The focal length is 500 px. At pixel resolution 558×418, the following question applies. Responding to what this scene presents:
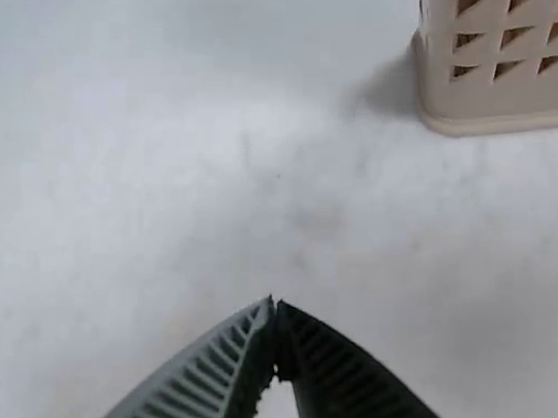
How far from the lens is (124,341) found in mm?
176

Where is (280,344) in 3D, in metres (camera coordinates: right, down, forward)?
(0.000, 0.034, 0.124)

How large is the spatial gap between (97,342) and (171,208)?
55mm

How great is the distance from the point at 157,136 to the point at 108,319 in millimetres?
78

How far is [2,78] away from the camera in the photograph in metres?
0.249

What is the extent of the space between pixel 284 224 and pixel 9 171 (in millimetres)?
127

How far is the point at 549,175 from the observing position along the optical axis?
17.4 cm

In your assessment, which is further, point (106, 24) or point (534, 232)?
point (106, 24)

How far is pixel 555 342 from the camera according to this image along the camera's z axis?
0.493ft

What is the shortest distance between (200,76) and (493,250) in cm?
14.2

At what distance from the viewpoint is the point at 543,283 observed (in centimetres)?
15.9

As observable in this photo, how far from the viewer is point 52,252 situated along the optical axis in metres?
0.199

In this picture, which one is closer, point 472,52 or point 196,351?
point 196,351

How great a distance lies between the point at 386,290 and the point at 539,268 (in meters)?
0.049

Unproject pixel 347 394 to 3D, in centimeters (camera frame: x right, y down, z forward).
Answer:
(1.4, 3.7, 9.9)

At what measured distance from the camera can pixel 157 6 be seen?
0.252 m

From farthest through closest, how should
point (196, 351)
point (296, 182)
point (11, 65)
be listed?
point (11, 65)
point (296, 182)
point (196, 351)

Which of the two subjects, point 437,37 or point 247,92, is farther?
point 247,92

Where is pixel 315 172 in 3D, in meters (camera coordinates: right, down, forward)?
(0.014, -0.014, 0.192)

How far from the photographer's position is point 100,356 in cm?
17.5

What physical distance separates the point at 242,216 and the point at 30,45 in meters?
0.155

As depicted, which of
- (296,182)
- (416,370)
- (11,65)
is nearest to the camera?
(416,370)

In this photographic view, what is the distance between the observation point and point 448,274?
0.541 ft
